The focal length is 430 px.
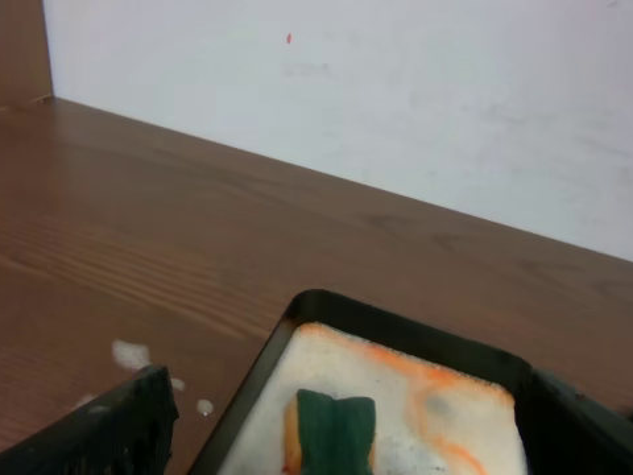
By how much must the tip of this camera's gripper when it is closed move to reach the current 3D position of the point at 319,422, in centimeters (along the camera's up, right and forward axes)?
(-7.1, -0.4, 14.7)

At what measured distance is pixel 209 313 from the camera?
34.2 centimetres

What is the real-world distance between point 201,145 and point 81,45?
7.95 inches

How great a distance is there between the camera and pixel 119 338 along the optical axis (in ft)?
1.01

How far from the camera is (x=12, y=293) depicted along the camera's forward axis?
12.76 inches

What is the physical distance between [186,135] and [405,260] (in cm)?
36.8

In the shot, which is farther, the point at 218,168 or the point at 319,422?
the point at 218,168

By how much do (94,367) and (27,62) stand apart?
50.0cm

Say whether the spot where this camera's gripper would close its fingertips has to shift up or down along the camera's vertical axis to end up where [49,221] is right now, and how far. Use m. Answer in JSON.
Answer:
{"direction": "up", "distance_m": 0.049}

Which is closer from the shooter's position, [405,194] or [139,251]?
[139,251]

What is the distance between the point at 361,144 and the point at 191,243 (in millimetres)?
268

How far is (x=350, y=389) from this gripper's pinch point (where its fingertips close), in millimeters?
204

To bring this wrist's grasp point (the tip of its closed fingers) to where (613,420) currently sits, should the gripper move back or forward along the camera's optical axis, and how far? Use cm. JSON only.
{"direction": "back", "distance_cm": 3.0}

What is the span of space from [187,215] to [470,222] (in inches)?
14.19

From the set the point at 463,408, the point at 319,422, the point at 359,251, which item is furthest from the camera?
the point at 359,251

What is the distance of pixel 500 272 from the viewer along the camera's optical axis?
0.47m

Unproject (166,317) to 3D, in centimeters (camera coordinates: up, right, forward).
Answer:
(-6.0, -11.3, 33.2)

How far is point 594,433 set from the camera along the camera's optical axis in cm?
6.5

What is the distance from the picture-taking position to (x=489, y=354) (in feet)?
0.99

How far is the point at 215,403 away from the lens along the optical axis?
0.28 m

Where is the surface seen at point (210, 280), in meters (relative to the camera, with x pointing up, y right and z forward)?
(-0.037, -0.091, 0.376)

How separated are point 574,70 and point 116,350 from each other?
1.759 feet

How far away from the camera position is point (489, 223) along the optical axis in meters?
0.58

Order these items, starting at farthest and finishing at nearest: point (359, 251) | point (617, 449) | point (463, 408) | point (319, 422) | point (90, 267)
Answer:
1. point (359, 251)
2. point (90, 267)
3. point (463, 408)
4. point (319, 422)
5. point (617, 449)

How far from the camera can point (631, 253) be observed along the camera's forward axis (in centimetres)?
55.9

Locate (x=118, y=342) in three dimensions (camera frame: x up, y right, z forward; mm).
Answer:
(-72, -136, 304)
